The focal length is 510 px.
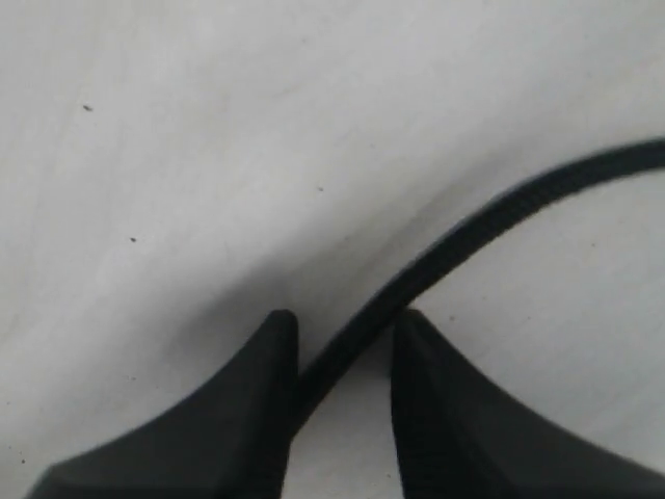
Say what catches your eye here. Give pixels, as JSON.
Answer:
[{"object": "cord", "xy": [488, 222]}]

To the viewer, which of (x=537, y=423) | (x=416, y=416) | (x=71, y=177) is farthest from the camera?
(x=71, y=177)

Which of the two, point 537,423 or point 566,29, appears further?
point 566,29

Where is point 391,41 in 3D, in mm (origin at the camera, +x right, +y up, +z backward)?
(13, 40, -111)

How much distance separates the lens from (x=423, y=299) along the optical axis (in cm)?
12.2

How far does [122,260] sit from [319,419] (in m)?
0.062

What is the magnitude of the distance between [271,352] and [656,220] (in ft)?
0.298

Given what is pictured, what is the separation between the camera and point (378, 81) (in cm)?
11.2

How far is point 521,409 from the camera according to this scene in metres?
0.076

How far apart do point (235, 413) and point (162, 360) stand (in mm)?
60

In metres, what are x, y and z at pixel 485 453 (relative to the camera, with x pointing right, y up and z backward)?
(0.018, -0.027, -0.062)

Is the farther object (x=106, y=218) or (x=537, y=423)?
(x=106, y=218)

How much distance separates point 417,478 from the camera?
0.093 metres

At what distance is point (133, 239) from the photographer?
120 millimetres

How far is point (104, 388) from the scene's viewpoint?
12.6 cm

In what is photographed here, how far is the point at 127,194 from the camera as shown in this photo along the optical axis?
118mm

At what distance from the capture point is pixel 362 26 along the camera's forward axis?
0.110m

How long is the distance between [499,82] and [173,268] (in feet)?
0.278
